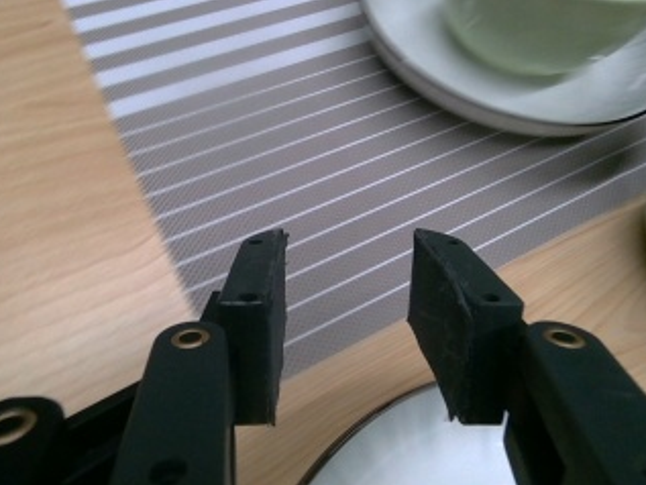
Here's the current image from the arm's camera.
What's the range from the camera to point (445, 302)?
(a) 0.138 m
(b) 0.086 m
(b)
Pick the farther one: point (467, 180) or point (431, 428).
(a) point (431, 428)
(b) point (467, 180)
(b)
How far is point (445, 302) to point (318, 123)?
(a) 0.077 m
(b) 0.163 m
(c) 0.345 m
(b)
